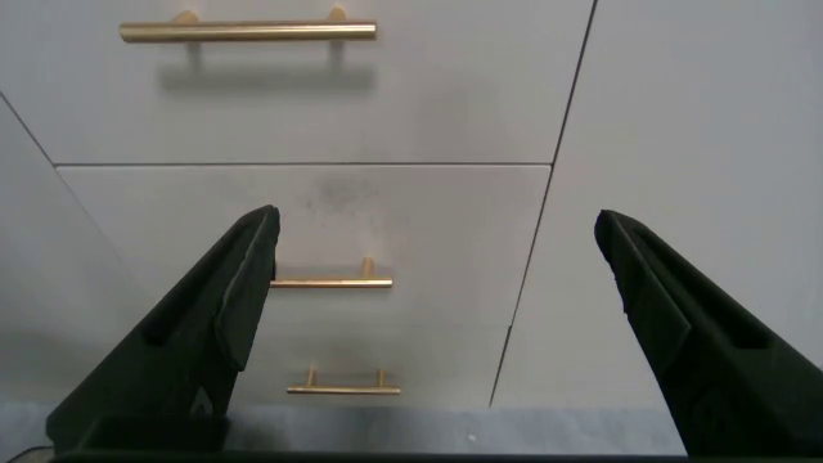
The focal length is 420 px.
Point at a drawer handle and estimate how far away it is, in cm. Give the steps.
Location: (184, 30)
Opposite edges: (120, 28), (375, 23)
Apparent size = √((375 − 120)² + (28 − 23)²) = 255 px
True size ≈ 14.1 cm
Distance = focal length × true size / apparent size = 420 × 14.1 / 255 = 23.2 cm
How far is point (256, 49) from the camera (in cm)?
26.2
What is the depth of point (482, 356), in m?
0.56
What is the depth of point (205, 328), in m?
0.08
